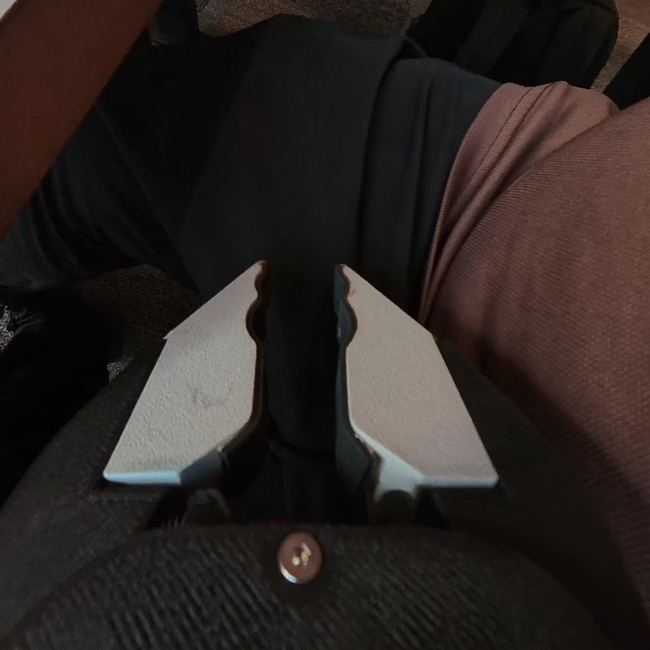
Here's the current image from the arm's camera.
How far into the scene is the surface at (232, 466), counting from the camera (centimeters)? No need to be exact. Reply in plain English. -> Maybe 7 centimetres.
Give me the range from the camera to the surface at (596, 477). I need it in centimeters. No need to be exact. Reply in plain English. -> Looks like 11 centimetres.
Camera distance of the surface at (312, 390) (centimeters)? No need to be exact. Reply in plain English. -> It's about 16 centimetres away.
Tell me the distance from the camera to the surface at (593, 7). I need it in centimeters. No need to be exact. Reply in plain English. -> The camera is 50 centimetres from the surface at (593, 7).
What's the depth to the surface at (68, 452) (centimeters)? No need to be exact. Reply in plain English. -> Roughly 7 centimetres.
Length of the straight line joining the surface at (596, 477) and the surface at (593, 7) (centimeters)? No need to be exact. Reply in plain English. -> About 69 centimetres, straight-line.
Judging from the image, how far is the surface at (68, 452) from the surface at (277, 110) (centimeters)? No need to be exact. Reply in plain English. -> It comes to 19 centimetres.
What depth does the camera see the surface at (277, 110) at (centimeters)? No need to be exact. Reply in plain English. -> It's about 19 centimetres away.
